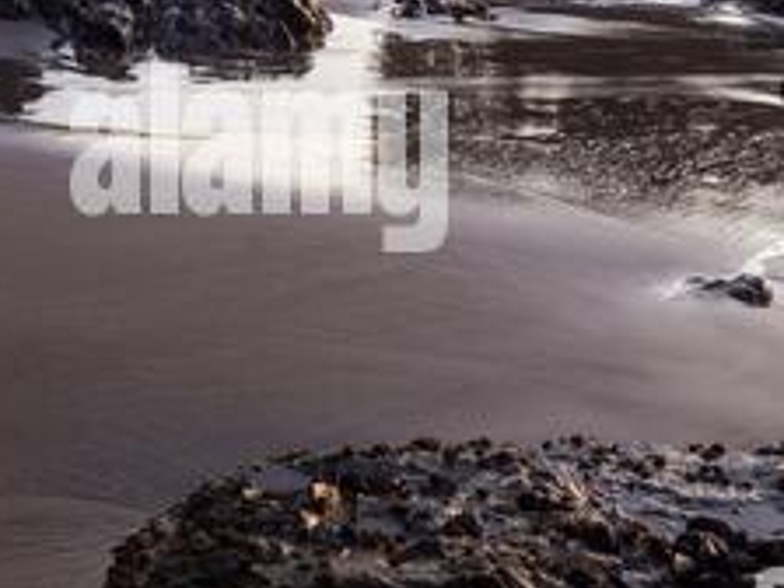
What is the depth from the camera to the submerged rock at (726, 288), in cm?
400.8
